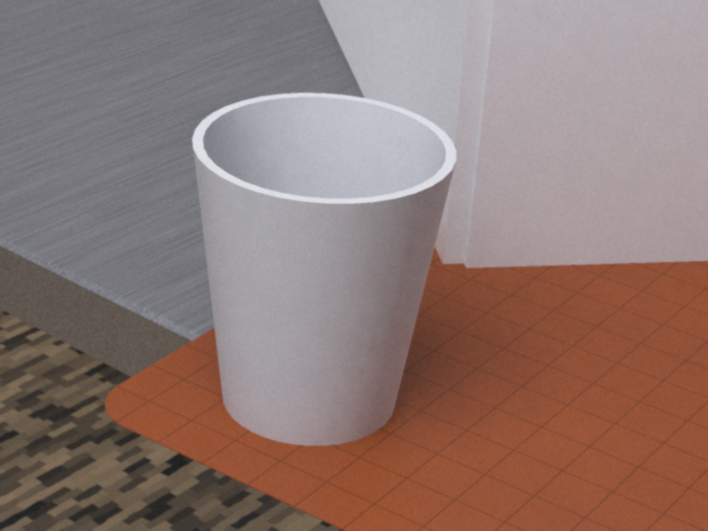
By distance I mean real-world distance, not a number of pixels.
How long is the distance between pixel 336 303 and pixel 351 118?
0.07 meters

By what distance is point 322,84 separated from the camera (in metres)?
0.81

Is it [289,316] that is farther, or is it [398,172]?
[398,172]

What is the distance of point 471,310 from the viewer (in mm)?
639

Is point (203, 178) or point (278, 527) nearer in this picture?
point (203, 178)

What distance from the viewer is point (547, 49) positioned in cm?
63.1

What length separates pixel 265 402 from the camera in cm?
55.3

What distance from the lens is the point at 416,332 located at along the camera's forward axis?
2.044ft

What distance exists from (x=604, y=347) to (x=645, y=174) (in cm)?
7.3

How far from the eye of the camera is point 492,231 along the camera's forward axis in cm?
66.1

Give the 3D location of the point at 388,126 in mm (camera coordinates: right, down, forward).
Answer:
(10, -42, 570)

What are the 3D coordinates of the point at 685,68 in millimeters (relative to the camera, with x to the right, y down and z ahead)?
(114, -68, 644)

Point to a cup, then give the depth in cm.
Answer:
(316,260), 52.0 cm

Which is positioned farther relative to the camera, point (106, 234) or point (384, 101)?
point (384, 101)

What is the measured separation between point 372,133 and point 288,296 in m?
0.07

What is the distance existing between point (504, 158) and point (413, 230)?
0.422ft

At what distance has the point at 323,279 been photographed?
0.52 metres

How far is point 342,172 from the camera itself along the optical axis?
0.58 meters
